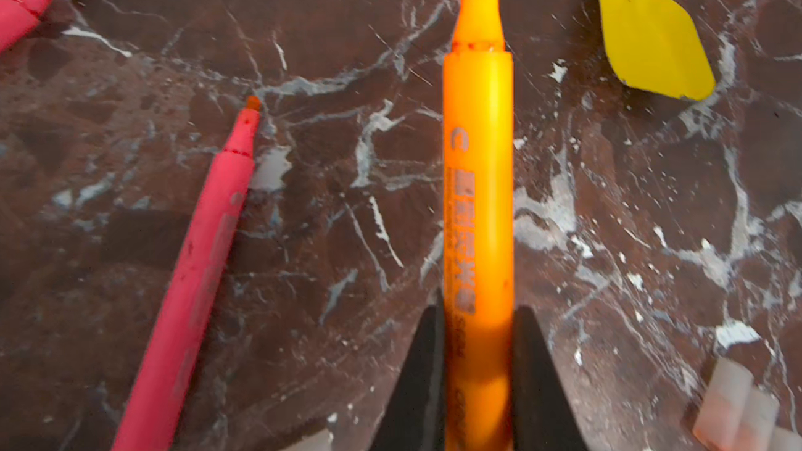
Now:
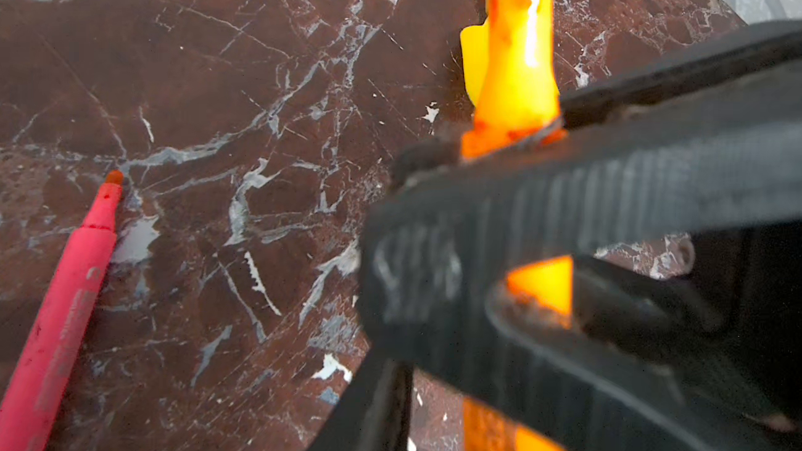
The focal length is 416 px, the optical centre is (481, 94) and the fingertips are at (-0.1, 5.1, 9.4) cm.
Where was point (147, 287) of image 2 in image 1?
[280, 218]
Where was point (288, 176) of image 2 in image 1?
[412, 123]
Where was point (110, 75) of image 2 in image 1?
out of view
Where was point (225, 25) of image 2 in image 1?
out of view
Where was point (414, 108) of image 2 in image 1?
[540, 63]
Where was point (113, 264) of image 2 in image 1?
[251, 190]
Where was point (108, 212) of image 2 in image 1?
[247, 138]
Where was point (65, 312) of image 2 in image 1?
[213, 234]
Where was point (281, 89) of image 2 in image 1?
[406, 27]
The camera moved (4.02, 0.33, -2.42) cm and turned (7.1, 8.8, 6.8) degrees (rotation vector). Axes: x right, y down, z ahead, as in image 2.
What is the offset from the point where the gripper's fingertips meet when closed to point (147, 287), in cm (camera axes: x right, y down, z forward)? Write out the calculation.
In image 1: (280, 218)
Lens distortion: small
Corrected for the turn = (280, 218) rotated by (-7.1, -8.8, -6.8) degrees = (203, 323)
Disparity in x = 203 - 147 = 56 px
Pixels from centre = 203 - 481 = -278 px
Depth = (focal length × move right - pixels from centre × move ahead) / disparity = (416 × 4.02 - (-278) × (-2.42)) / 56 = (1672.32 - 672.76) / 56 = 999.56 / 56 = 17.8 cm
Right of the camera ≈ -14.4 cm
Down from the camera ≈ 7.8 cm
Offset = (right, down, depth) - fingertips = (-14.4, 7.8, 17.8) - (-0.1, 5.1, 9.4) = (-14.3, 2.7, 8.4) cm
Between the fingers? no
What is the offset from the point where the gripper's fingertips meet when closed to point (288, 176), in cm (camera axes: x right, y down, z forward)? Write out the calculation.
In image 1: (412, 123)
Lens distortion: small
Corrected for the turn = (412, 123) rotated by (-7.1, -8.8, -6.8) degrees = (350, 190)
Disparity in x = 350 - 288 = 62 px
Pixels from centre = 350 - 481 = -131 px
Depth = (focal length × move right - pixels from centre × move ahead) / disparity = (416 × 4.02 - (-131) × (-2.42)) / 62 = (1672.32 - 317.02) / 62 = 1355.3 / 62 = 21.9 cm
Right of the camera ≈ -10.1 cm
Down from the camera ≈ 4.0 cm
Offset = (right, down, depth) - fingertips = (-10.1, 4.0, 21.9) - (-0.1, 5.1, 9.4) = (-10.0, -1.1, 12.5) cm
Between the fingers? no
